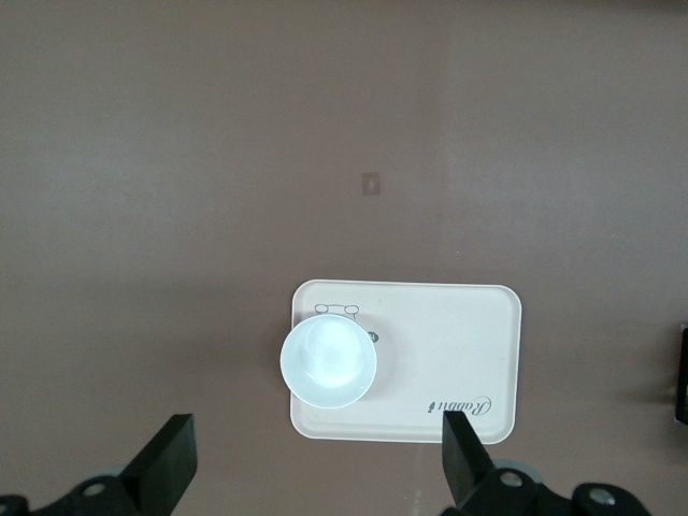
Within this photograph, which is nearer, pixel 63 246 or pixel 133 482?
pixel 133 482

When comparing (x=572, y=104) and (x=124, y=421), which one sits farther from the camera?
(x=124, y=421)

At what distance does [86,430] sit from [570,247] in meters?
0.72

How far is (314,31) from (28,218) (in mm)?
463

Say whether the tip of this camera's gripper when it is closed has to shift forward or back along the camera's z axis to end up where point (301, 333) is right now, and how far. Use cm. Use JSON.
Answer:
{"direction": "forward", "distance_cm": 37.0}

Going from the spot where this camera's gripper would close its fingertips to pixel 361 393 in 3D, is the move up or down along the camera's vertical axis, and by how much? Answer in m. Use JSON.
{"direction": "down", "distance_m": 0.100}

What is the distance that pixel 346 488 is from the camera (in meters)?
0.58

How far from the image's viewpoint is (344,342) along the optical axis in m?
0.55

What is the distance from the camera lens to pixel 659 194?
547 millimetres

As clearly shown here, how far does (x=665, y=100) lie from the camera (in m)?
0.54

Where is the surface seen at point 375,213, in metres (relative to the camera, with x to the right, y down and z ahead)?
(0.038, -0.066, 0.556)

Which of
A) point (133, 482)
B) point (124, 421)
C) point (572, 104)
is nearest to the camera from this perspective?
point (133, 482)

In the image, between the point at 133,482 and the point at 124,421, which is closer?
the point at 133,482

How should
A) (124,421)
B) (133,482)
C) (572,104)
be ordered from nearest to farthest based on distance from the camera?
1. (133,482)
2. (572,104)
3. (124,421)

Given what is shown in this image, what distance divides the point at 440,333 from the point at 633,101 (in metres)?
0.40

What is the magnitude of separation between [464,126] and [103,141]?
19.02 inches

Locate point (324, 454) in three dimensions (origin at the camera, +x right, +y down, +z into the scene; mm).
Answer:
(-32, 268, 580)

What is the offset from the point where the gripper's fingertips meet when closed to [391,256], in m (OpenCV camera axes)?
(0.070, -0.071, 0.395)

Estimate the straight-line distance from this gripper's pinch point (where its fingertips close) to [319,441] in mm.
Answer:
455

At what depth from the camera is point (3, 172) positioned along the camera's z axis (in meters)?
0.56

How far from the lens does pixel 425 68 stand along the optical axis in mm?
541

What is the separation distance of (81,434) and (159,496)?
592 mm

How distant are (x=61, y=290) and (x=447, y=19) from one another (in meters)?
0.64

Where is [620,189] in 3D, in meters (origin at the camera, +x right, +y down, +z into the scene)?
(0.363, -0.097, 0.548)

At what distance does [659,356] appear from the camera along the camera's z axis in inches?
22.12

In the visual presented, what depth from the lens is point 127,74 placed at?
0.55 metres

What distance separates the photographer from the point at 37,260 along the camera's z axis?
0.57 meters
